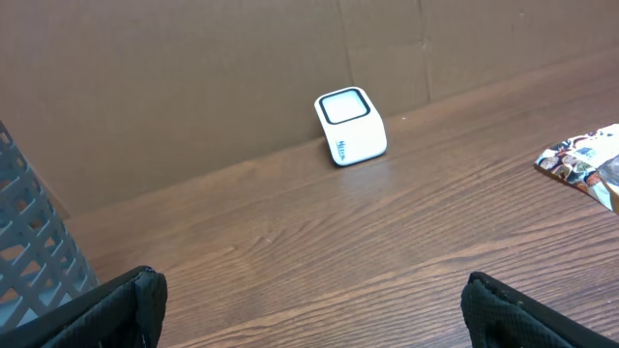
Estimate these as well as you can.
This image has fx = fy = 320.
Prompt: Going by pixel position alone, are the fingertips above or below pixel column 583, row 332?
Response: In the image, the fingertips are above pixel column 583, row 332.

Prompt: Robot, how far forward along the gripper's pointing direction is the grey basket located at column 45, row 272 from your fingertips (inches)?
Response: It's 5.2 in.

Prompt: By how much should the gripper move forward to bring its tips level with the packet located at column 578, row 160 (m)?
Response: About 0.237 m along the axis.

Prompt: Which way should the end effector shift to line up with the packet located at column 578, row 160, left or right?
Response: I'd say right.

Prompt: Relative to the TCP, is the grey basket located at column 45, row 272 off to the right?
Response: nope

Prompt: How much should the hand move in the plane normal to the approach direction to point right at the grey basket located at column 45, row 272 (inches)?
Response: It's 8.9 in to the left and 4.7 in down.

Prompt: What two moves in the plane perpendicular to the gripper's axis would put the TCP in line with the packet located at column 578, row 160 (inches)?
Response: The alignment correction needed for the packet located at column 578, row 160 in gripper coordinates is 11.4 in to the right and 2.4 in down.

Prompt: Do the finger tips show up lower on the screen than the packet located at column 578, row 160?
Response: Yep.

